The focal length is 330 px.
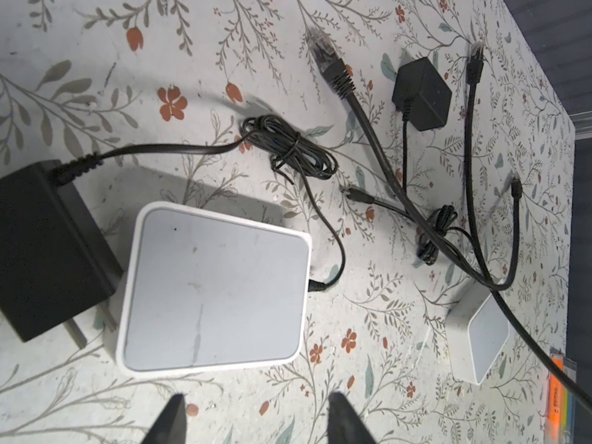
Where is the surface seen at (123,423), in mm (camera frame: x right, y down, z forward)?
(-80, 88, 147)

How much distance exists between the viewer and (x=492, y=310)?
0.39 meters

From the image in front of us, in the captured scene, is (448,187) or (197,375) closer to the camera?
(197,375)

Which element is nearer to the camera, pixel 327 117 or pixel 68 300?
pixel 68 300

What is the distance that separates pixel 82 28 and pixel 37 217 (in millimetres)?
86

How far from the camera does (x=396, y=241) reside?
0.30 metres

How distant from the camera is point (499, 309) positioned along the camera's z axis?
0.41m

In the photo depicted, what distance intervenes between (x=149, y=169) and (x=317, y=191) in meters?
0.12

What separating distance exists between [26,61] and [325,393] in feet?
0.81

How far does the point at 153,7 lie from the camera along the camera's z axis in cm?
15.8

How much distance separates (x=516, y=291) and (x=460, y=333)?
22.0cm

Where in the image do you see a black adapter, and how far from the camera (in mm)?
(21, 250), 99 mm

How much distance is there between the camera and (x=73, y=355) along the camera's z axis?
13.3cm

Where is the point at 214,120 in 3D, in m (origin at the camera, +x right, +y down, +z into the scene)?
(-0.046, -0.052, 0.181)

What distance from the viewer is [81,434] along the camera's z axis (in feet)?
0.44

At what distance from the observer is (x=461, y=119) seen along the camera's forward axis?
398 millimetres

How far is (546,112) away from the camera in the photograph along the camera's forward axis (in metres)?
0.63

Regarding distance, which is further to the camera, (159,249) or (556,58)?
(556,58)
